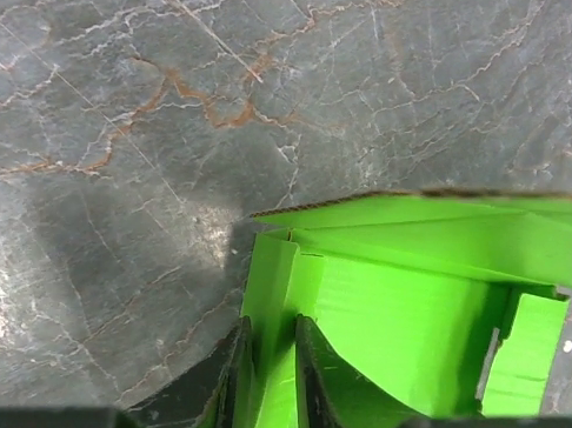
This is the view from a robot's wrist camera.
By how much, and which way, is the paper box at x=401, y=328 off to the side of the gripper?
Right by 53 millimetres

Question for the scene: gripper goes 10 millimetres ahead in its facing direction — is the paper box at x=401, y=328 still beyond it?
Yes

